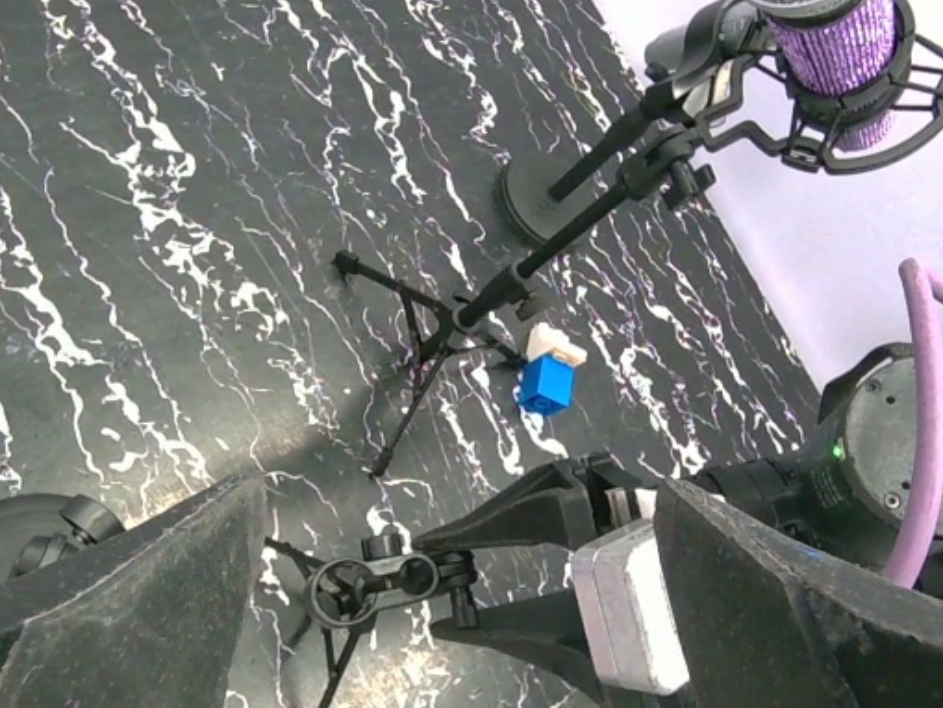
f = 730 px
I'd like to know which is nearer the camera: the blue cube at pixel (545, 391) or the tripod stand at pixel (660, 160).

tripod stand

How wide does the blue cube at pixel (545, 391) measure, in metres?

0.041

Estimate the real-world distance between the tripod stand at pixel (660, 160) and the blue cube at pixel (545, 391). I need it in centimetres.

28.1

